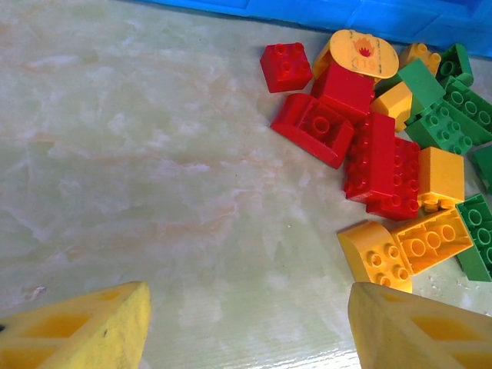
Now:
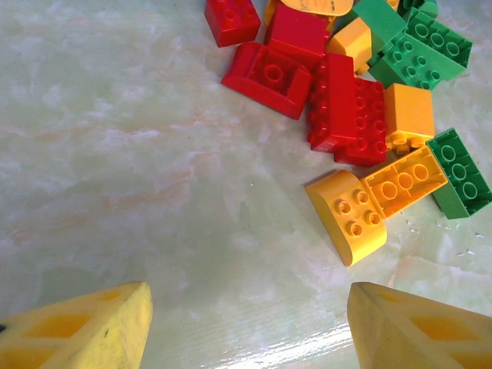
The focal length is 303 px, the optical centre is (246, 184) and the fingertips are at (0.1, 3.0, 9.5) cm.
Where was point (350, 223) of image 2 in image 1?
[380, 276]
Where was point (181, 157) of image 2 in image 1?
[227, 193]
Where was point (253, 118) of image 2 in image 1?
[295, 163]
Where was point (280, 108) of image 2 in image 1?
[323, 157]
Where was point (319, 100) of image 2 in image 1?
[359, 154]
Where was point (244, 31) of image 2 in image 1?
[296, 81]
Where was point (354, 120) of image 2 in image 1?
[392, 177]
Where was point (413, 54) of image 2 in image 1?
[448, 120]
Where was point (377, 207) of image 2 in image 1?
[405, 263]
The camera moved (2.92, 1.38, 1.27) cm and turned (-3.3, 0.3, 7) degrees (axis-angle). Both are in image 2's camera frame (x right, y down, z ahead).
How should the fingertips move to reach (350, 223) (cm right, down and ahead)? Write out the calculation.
Same point in image 1: (380, 276)
Lens distortion: small
Without the rotation = (380, 276) rotated by (3.3, -0.3, -7) degrees = (385, 241)
Parallax in x = 385 − 350 = 35 px
Pixels from centre = 385 − 246 = 139 px
Depth = (focal length × move right − pixels from centre × move ahead) / parallax = (303 × 2.92 − 139 × 1.27) / 35 = (884.76 − 176.53) / 35 = 708.23 / 35 = 20.2 cm
Right of the camera = (x − centre x) × depth / focal length = (350 − 246) × 20.2 / 303 = 6.9 cm
Down from the camera = (y − centre y) × depth / focal length = (223 − 184) × 20.2 / 303 = 2.6 cm
Offset = (right, down, depth) − fingertips = (6.9, 2.6, 20.2) − (0.1, 3.0, 9.5) = (6.8, -0.4, 10.7) cm
If I closed now, would that point be between the fingertips? no
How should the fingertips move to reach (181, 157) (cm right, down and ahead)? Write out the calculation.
Same point in image 1: (227, 193)
Lens distortion: small
Without the rotation = (227, 193) rotated by (3.3, -0.3, -7) degrees = (226, 178)
Parallax in x = 226 − 181 = 45 px
Pixels from centre = 226 − 246 = -20 px
Depth = (focal length × move right − pixels from centre × move ahead) / parallax = (303 × 2.92 − (-20) × 1.27) / 45 = (884.76 − (-25.4)) / 45 = 910.16 / 45 = 20.2 cm
Right of the camera = (x − centre x) × depth / focal length = (181 − 246) × 20.2 / 303 = -4.3 cm
Down from the camera = (y − centre y) × depth / focal length = (157 − 184) × 20.2 / 303 = -1.8 cm
Offset = (right, down, depth) − fingertips = (-4.3, -1.8, 20.2) − (0.1, 3.0, 9.5) = (-4.4, -4.8, 10.7) cm
If I closed now, would that point be between the fingertips? no
